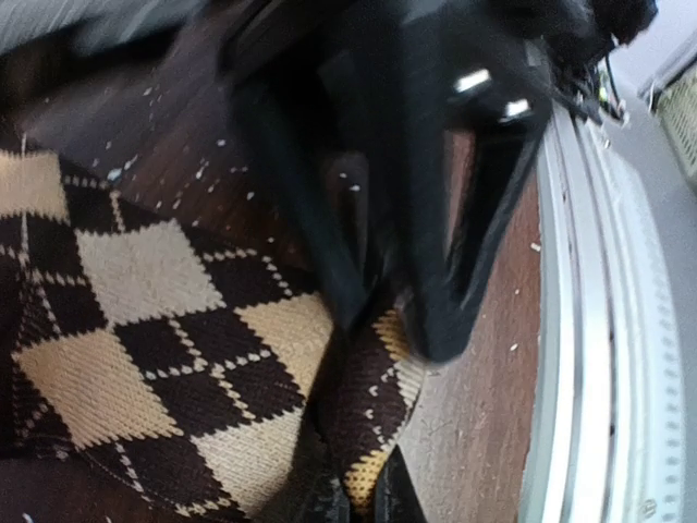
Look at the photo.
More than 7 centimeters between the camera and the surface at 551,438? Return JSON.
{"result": true}

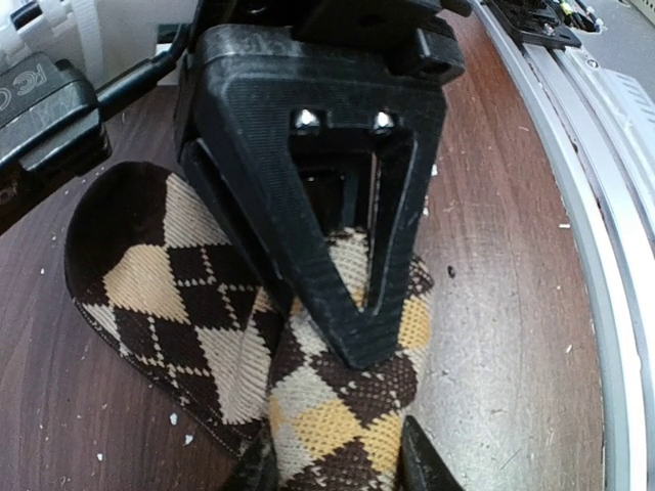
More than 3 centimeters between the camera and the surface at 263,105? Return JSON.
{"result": true}

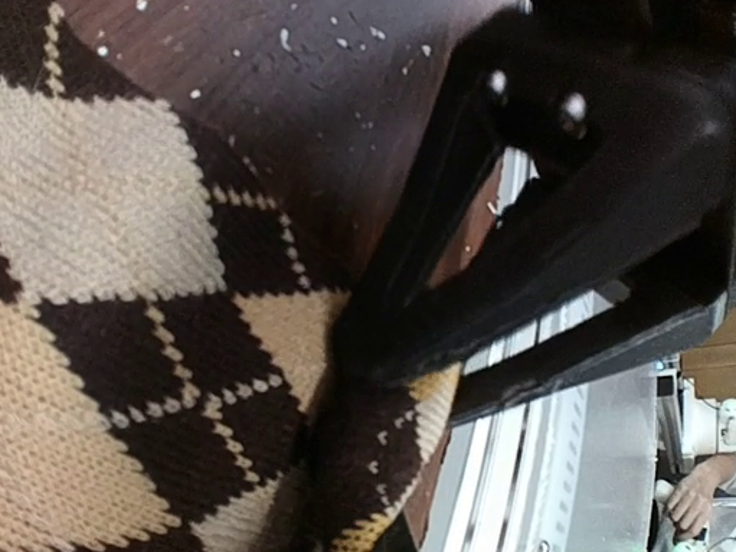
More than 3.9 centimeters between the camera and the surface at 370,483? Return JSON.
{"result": true}

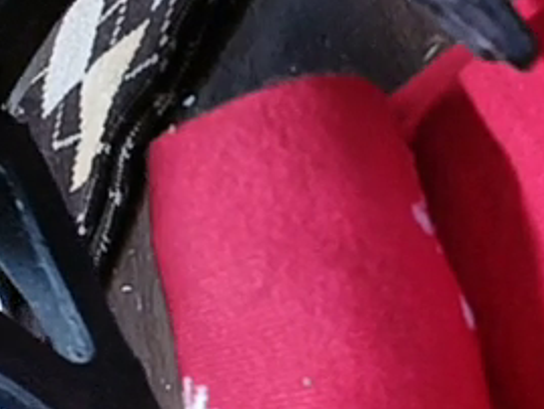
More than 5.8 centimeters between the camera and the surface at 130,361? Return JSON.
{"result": true}

